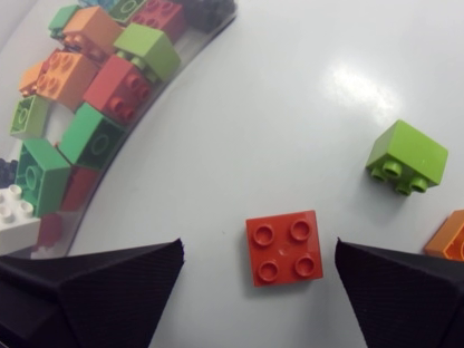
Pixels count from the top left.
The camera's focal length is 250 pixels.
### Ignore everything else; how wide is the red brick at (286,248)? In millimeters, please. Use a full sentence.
The width across the red brick at (286,248) works out to 31 millimeters.

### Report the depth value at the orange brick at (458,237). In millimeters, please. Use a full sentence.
The camera sees the orange brick at (458,237) at a depth of 104 millimeters.

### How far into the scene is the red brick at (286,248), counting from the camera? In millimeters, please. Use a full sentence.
The red brick at (286,248) is at a depth of 109 millimeters.

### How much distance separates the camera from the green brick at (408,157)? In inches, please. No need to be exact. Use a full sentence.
The green brick at (408,157) lies at roughly 4 inches from the camera.

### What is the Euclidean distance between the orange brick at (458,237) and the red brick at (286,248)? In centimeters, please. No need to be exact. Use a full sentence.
A string stretched from the orange brick at (458,237) to the red brick at (286,248) would measure 10 centimeters.

